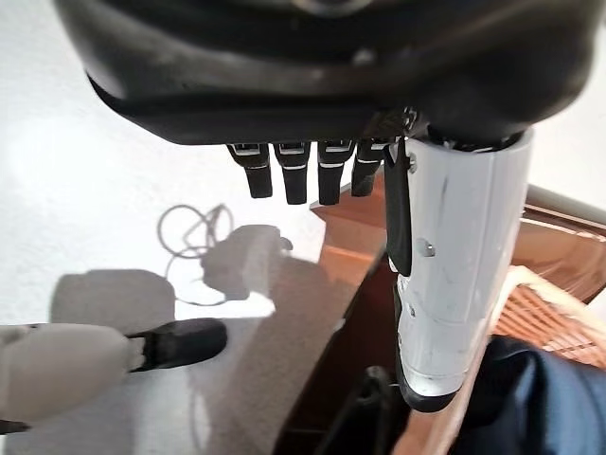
Question: Depth reading at the spot at (99, 308)?
Answer: 463 mm

Question: Depth reading at the spot at (210, 430)?
Answer: 463 mm

Question: Depth reading at the spot at (84, 92)?
Answer: 542 mm

